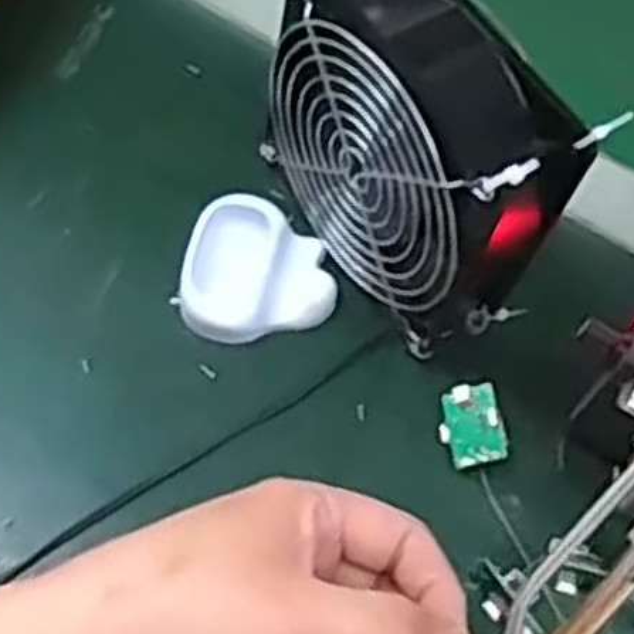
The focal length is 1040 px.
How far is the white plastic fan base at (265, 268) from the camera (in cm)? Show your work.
Endpoints: (172, 300), (337, 299)
Actual span ≈ 6.7 cm
Span in the image = √((337 - 172)² + (300 - 299)²) = 165 px
Distance from the camera = focal length · actual span / span in the image = 1040 · 6.7 / 165 = 42.2 cm
